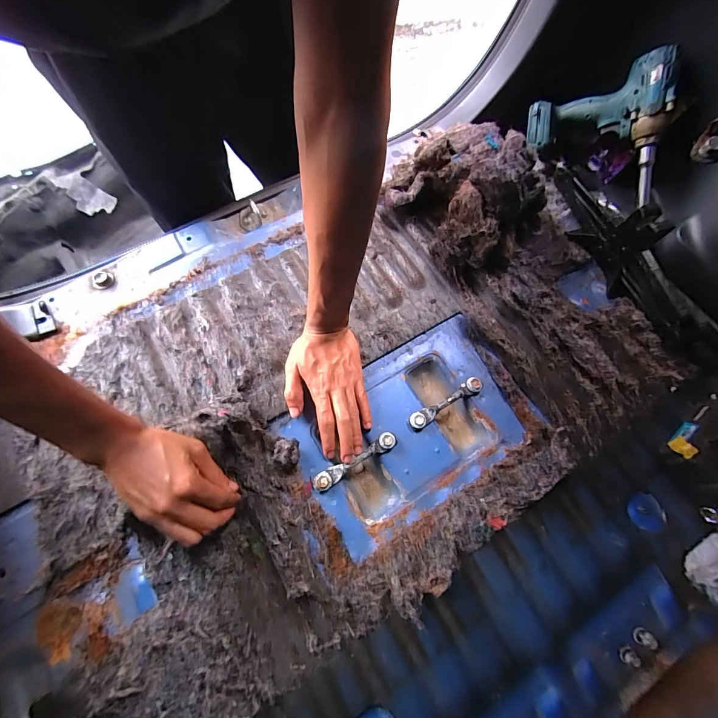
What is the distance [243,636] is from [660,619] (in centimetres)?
50.3

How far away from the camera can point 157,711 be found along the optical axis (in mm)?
367

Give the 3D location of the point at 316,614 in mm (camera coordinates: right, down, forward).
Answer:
(-48, 291, 402)

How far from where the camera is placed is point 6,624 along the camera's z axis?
0.394 m

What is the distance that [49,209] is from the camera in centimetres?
118.9

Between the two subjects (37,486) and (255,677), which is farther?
(37,486)

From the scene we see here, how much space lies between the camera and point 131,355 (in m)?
0.507

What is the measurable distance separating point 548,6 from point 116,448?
836 mm

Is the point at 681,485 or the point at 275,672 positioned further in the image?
the point at 681,485

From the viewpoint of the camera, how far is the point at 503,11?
1.524 metres

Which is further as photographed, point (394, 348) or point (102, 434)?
point (394, 348)

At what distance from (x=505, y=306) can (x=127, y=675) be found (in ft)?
2.158

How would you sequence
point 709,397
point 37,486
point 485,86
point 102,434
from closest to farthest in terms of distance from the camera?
1. point 102,434
2. point 37,486
3. point 709,397
4. point 485,86

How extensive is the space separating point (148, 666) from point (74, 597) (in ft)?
0.399

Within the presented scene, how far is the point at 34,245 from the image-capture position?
1242mm

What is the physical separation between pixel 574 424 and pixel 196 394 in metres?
0.523

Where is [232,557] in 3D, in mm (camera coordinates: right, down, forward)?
(-150, 234, 417)

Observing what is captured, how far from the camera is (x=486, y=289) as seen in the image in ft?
1.861

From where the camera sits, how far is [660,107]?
52.7 centimetres

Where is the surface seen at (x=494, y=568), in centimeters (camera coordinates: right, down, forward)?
(16.4, 25.2, 42.7)

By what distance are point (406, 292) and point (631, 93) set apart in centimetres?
46.3

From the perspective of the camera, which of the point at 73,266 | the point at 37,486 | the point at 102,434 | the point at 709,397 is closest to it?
the point at 102,434

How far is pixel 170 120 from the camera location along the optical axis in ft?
1.787
